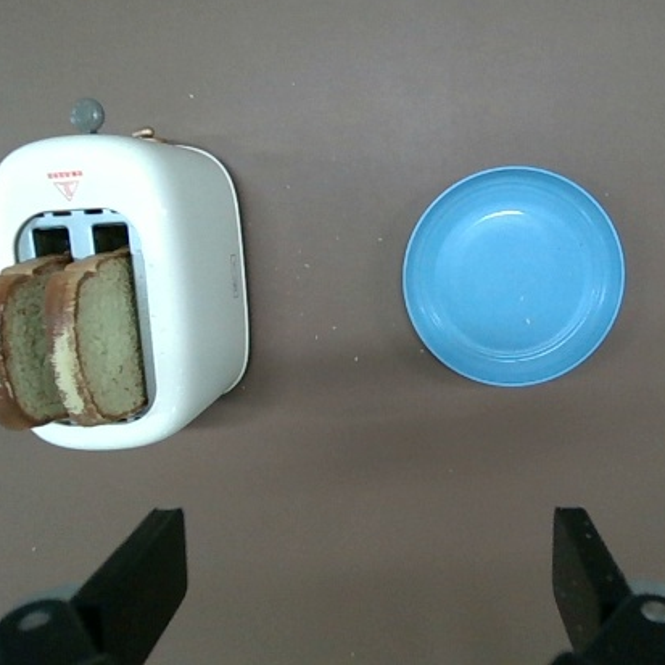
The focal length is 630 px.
The left/right displacement of the blue plate at (514, 258) relative to the tool tip is 104 mm to the right.
Getting the fingertips onto the brown bread slice at (7, 311) requires moving 227 mm to the left, 30 mm up and 202 mm forward.
Pointing the TCP at the blue plate at (514, 258) means moving it in the image up.
